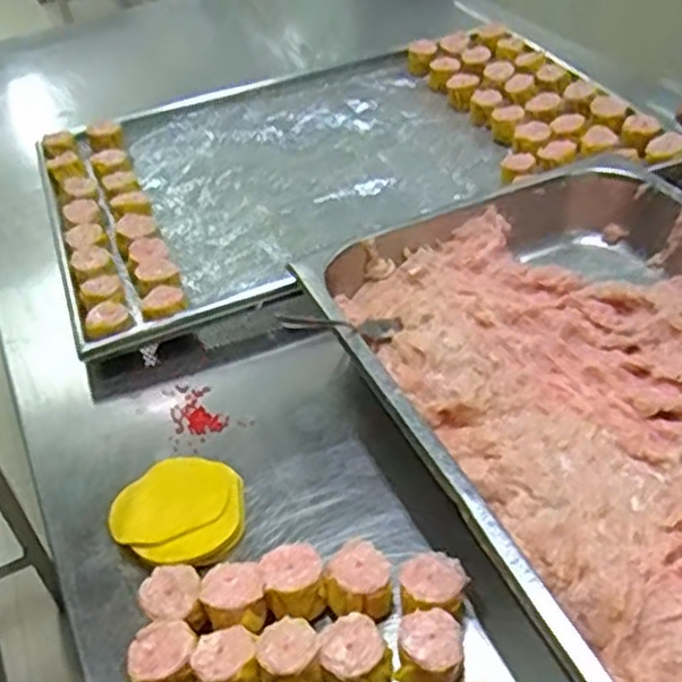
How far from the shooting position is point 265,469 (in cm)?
56.8

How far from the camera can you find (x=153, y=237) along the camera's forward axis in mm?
773

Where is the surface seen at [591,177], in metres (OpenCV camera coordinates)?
(0.216, -0.141, 0.690)

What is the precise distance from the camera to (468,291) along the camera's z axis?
625 mm

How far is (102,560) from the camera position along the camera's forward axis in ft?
1.709

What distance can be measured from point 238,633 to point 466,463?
0.172m

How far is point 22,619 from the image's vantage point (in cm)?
144.3

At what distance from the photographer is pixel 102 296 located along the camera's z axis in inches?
27.14

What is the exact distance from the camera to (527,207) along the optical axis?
2.333 feet

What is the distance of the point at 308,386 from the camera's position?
632 mm

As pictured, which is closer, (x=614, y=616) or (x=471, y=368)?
(x=614, y=616)

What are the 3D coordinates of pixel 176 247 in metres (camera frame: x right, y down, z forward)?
(-0.163, -0.092, 0.792)

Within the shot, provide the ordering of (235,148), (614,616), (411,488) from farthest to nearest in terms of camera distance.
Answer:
(235,148) → (411,488) → (614,616)

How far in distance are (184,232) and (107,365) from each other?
0.198 meters

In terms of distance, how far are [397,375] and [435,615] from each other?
0.593ft

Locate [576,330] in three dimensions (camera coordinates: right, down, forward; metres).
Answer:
(0.180, -0.008, 0.610)

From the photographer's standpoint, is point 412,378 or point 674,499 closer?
point 674,499

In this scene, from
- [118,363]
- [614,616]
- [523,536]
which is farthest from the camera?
[118,363]

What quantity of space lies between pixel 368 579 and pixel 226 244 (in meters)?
0.434

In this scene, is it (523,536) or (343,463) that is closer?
(523,536)

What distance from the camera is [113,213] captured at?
822 mm

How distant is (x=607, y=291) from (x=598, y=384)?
8.7 cm

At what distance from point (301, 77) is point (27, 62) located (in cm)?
53.6
